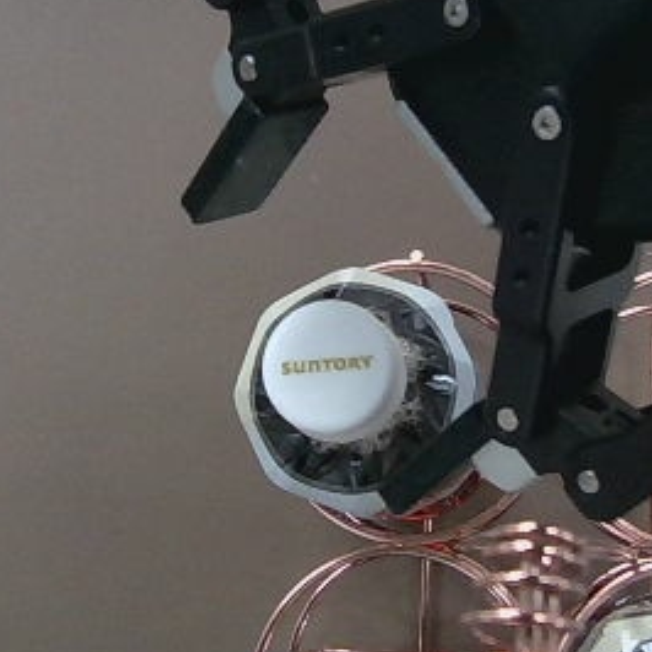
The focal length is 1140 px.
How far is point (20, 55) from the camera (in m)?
0.494
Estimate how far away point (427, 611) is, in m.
0.444
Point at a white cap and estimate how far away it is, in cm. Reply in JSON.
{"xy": [334, 368], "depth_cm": 30.6}
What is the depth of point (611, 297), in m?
0.203
